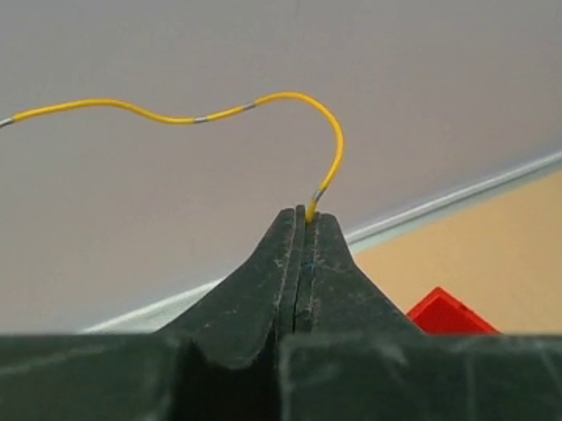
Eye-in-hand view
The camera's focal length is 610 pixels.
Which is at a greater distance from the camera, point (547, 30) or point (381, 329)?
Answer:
point (547, 30)
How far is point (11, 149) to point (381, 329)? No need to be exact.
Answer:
approximately 0.50 metres
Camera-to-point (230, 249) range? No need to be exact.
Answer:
approximately 0.71 metres
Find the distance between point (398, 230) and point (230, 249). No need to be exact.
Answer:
approximately 0.22 metres
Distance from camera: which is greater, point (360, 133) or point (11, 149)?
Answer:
point (360, 133)
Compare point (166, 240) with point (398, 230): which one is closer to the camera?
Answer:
point (166, 240)
